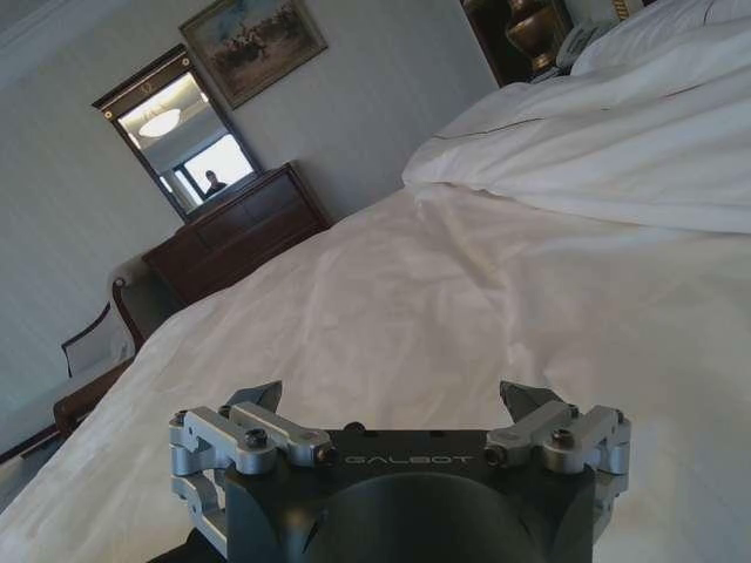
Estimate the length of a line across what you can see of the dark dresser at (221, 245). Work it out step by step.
True size ≈ 115.7 cm
Edges: (164, 282), (310, 191)
Apparent size = sqrt((310 - 164)^2 + (282 - 191)^2) = 172 px
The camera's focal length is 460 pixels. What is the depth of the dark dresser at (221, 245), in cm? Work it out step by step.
Distance = focal length * true size / apparent size = 460 * 115.7 / 172 = 309.4 cm
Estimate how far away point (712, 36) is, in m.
0.539
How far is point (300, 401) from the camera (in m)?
0.550
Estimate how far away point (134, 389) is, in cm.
100.8
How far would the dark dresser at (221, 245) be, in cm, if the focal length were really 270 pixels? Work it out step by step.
Distance = focal length * true size / apparent size = 270 * 115.7 / 172 = 181.6 cm
